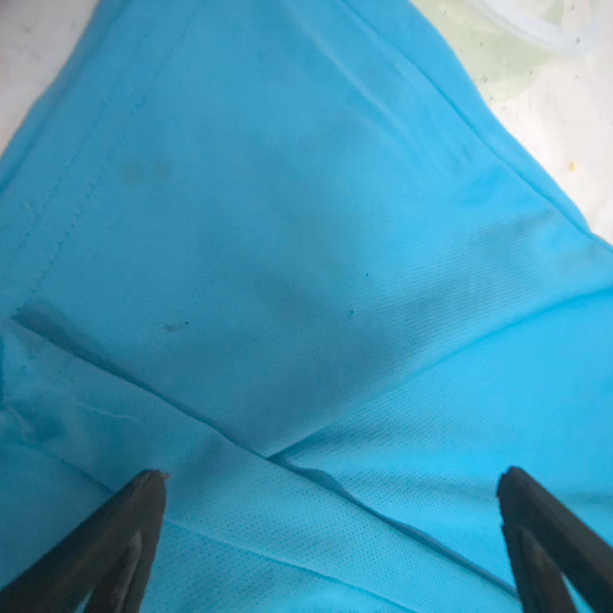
Input: Along the approach axis only, how far from the fingertips to the blue fabric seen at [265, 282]? (in centimeters)
Output: Approximately 5.6 cm.
Input: which way in the cam pic up or down so the jaws face the blue fabric
Output: Up.
Input: Determine the left-right offset of the blue fabric from the fingertips. (in centimeters)
Output: Left by 2.4 cm.
